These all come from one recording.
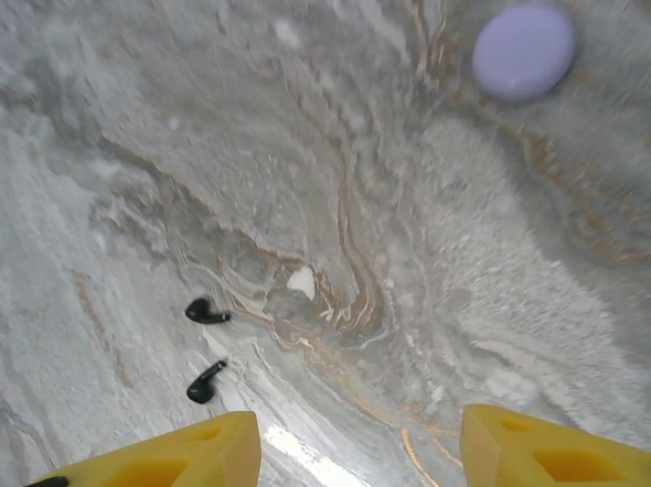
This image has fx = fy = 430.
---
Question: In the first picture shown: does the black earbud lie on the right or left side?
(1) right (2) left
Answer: (2)

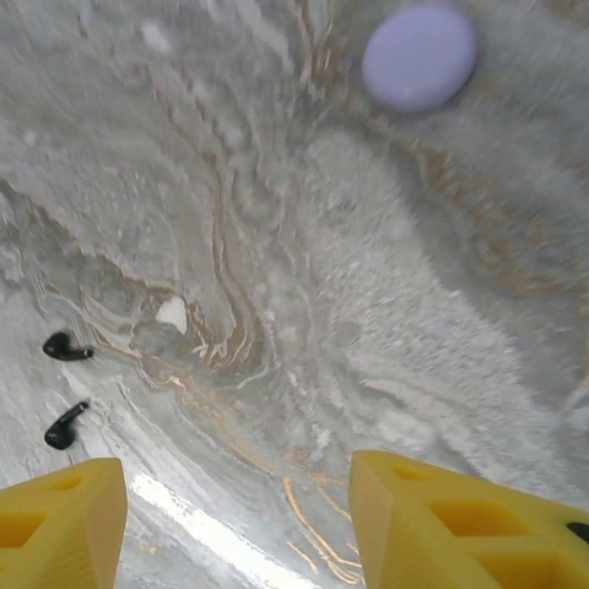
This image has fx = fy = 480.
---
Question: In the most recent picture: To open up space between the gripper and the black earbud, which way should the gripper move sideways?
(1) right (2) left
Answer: (1)

